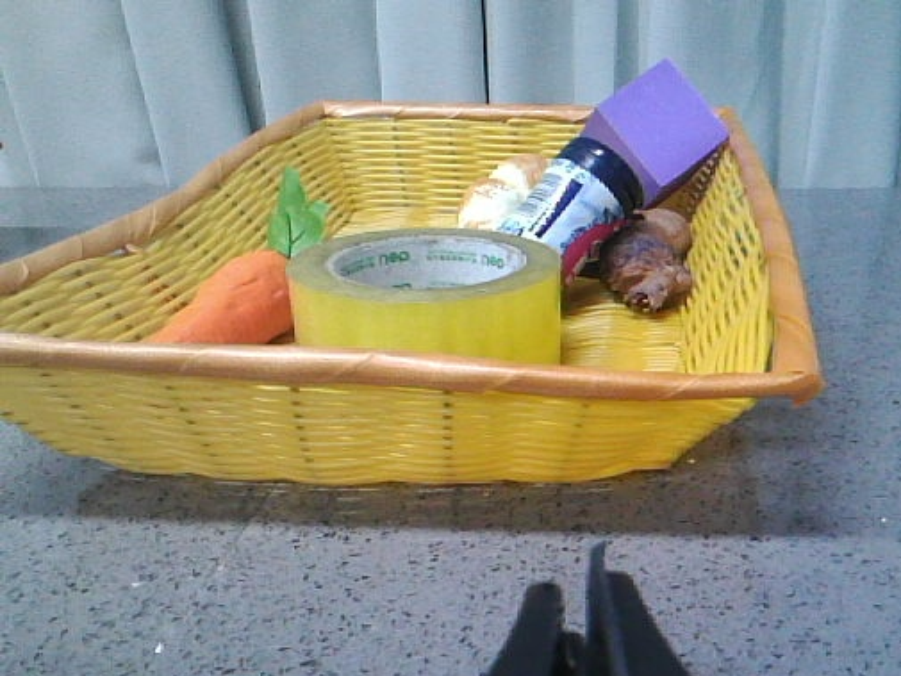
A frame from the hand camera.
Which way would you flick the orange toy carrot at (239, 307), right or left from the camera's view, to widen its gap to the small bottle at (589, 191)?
Left.

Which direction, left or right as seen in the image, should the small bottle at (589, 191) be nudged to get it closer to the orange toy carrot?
Left.

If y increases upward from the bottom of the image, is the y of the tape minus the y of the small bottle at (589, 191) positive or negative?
Negative.

